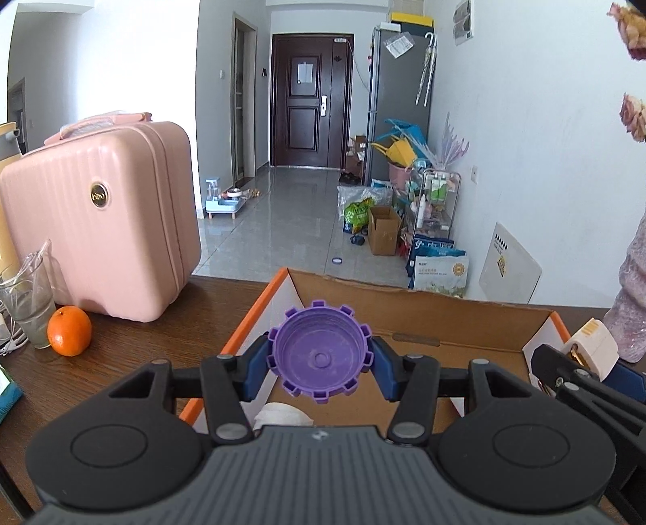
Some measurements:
Distance, the orange @ <68, 331> to the cardboard box @ <424, 323>? 0.415 m.
Say the depth of the orange @ <68, 331>. 0.251 m.
Which one is less deep in the scene, the cardboard box @ <424, 323> or the spot at pixel <252, 138>? The cardboard box @ <424, 323>.
What depth would a depth sensor at the camera report for the spot at pixel <230, 183>? 3.193 m.
Guess how far the spot at pixel <222, 508> is from the lens. 0.036 m.
Is the spot at pixel <111, 391> more in the foreground than the spot at pixel <184, 205>? (Y/N) Y.
Which one is closer up, the spot at pixel <416, 103> or the spot at pixel <129, 157>? The spot at pixel <129, 157>.
